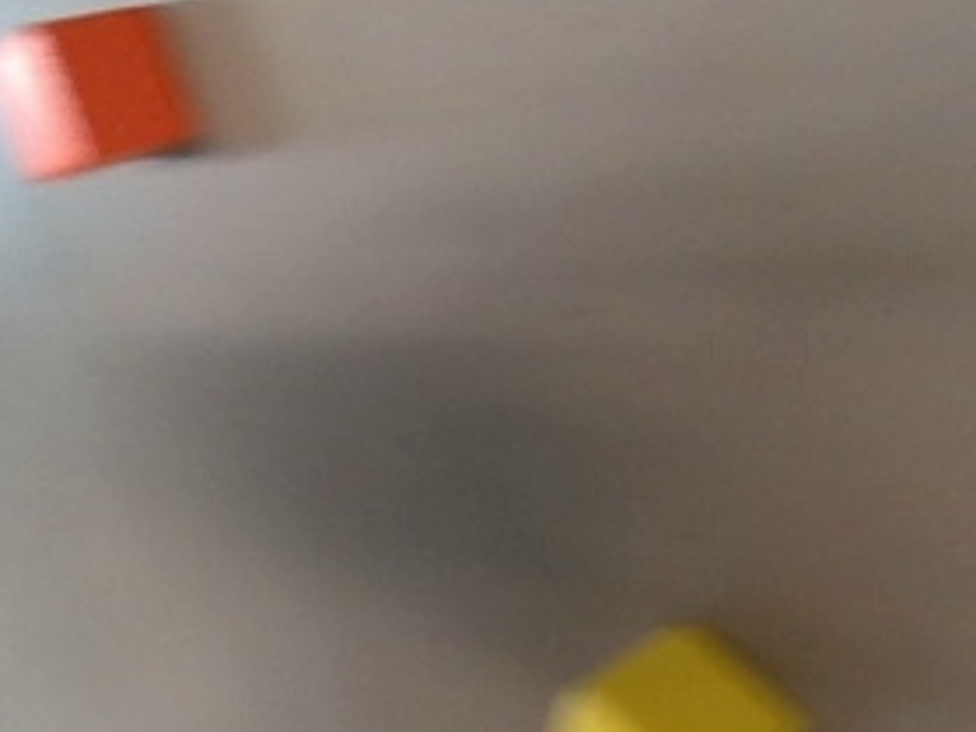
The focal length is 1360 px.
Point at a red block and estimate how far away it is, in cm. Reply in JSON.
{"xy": [89, 92], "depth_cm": 48.1}
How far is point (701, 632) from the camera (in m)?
0.417
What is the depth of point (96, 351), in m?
0.648
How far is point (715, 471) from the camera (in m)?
0.385
